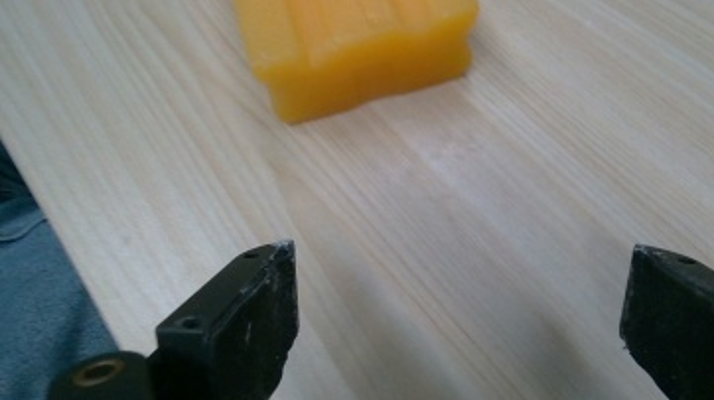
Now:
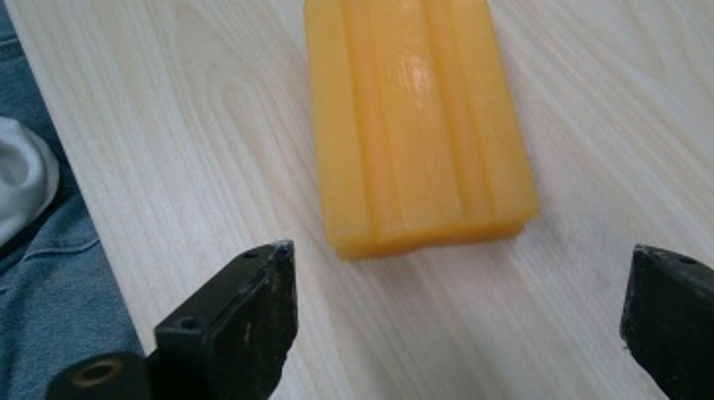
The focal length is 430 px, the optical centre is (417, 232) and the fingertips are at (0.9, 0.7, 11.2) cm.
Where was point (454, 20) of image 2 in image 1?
out of view
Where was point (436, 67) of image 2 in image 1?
out of view
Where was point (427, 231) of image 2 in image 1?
[362, 45]
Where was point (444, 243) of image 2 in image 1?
[391, 88]
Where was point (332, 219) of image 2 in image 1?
[255, 42]
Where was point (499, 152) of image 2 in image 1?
out of view
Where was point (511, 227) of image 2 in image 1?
[456, 51]
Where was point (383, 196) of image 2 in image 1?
[309, 19]
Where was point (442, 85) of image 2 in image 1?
out of view
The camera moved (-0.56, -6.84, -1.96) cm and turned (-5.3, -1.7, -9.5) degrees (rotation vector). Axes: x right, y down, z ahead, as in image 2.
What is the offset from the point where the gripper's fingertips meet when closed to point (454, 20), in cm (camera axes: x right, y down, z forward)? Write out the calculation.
Same point in image 1: out of view, so can't triangulate
Depth ≈ 16.2 cm
Right of the camera = (x - centre x) * depth / focal length = (454 - 417) * 16.2 / 430 = 1.4 cm
Down from the camera = (y - centre y) * depth / focal length = (20 - 232) * 16.2 / 430 = -8.0 cm
Offset = (right, down, depth) - fingertips = (1.4, -8.0, 16.2) - (0.9, 0.7, 11.2) = (0.5, -8.7, 5.0) cm
Between the fingers? no
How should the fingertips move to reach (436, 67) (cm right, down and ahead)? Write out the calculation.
Same point in image 1: out of view, so can't triangulate
Depth ≈ 15.6 cm
Right of the camera = (x - centre x) * depth / focal length = (436 - 417) * 15.6 / 430 = 0.7 cm
Down from the camera = (y - centre y) * depth / focal length = (67 - 232) * 15.6 / 430 = -6.0 cm
Offset = (right, down, depth) - fingertips = (0.7, -6.0, 15.6) - (0.9, 0.7, 11.2) = (-0.2, -6.7, 4.4) cm
Between the fingers? no
